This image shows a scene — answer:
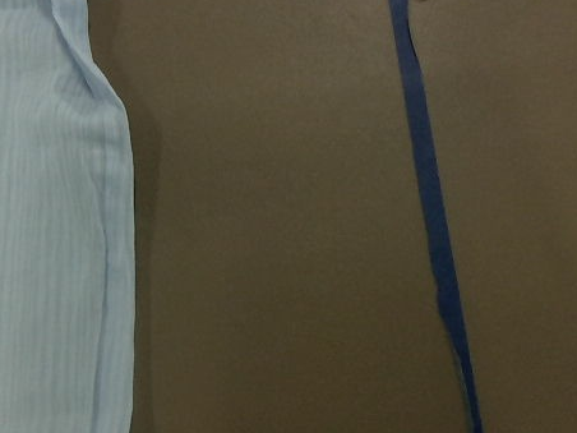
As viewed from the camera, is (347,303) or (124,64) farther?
(124,64)

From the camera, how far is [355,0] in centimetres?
29.7

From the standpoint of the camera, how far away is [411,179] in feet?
0.886

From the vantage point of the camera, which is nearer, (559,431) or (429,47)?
(559,431)

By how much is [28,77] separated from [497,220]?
0.777 ft

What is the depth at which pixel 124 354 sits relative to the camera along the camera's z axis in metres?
0.255

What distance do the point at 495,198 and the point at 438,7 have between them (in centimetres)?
10.0

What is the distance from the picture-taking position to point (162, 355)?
0.257m

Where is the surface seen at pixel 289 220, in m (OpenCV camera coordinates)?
(0.000, 0.002, 0.269)

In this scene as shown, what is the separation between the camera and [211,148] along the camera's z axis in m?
0.281

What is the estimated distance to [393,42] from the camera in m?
0.289

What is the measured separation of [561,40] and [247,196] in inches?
6.48

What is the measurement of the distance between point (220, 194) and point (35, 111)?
0.104m

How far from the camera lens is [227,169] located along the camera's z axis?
0.910 feet

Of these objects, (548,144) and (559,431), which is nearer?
(559,431)

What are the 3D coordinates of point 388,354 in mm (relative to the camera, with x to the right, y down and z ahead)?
(42, 58, 251)

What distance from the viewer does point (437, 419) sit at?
243mm

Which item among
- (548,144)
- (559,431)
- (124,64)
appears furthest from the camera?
(124,64)

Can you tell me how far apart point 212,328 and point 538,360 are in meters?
0.135

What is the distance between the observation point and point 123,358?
25.5 centimetres

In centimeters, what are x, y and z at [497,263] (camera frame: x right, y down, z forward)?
(8.9, 2.0, 25.8)

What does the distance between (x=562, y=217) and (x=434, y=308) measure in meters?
0.068

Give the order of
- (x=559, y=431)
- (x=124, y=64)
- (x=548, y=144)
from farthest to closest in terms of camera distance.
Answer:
(x=124, y=64) → (x=548, y=144) → (x=559, y=431)
